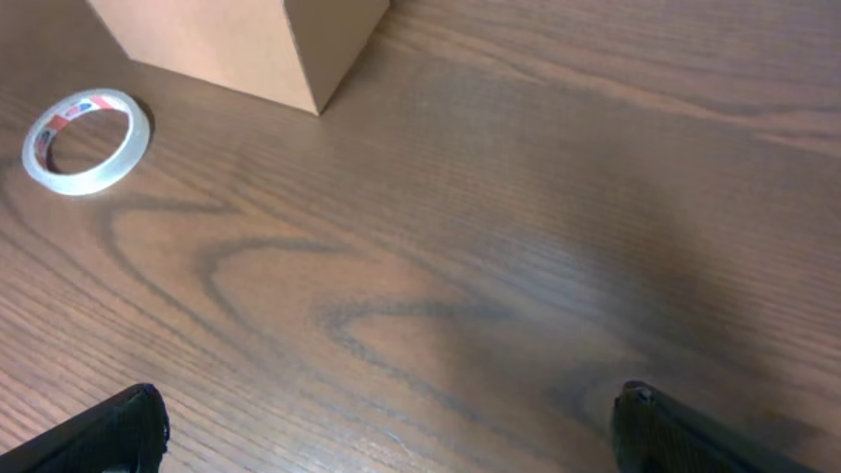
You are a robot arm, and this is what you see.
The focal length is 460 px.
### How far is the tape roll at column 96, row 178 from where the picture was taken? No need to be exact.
332 millimetres

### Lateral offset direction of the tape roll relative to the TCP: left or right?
left

